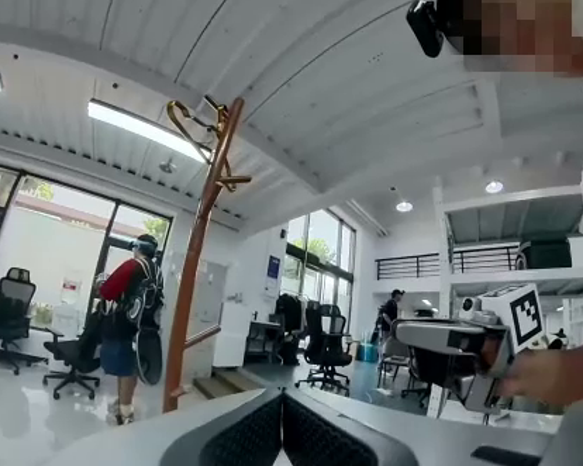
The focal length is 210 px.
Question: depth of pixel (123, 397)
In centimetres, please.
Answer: about 107.3 cm

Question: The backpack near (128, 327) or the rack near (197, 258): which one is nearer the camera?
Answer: the rack

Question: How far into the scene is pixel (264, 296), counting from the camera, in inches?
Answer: about 164.6 in

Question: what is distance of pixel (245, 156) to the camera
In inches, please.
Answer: about 102.8 in

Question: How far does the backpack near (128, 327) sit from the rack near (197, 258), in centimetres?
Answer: about 146.3 cm

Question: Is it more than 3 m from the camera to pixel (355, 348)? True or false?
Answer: true

